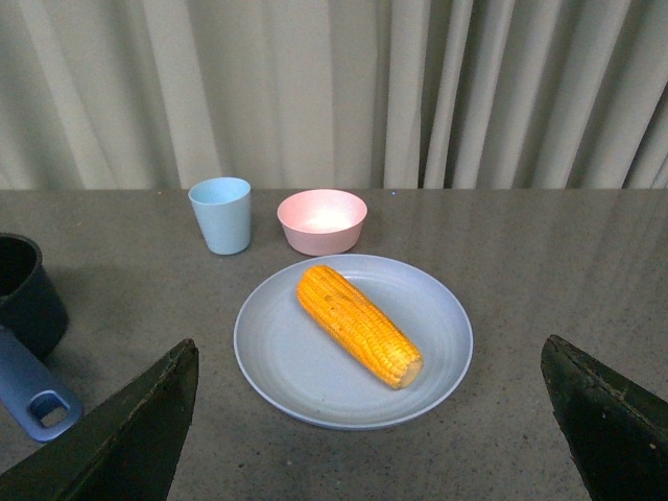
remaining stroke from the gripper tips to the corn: 213 mm
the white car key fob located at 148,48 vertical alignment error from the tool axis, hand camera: no white car key fob visible
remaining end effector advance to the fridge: not visible
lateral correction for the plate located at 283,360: left
